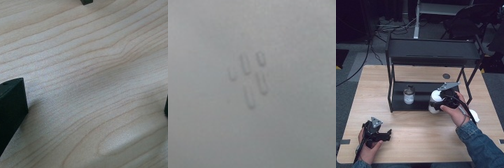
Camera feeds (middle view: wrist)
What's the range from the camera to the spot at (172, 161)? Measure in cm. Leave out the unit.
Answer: 6.4
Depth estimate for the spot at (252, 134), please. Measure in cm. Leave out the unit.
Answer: 6.8
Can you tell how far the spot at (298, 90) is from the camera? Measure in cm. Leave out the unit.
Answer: 7.3
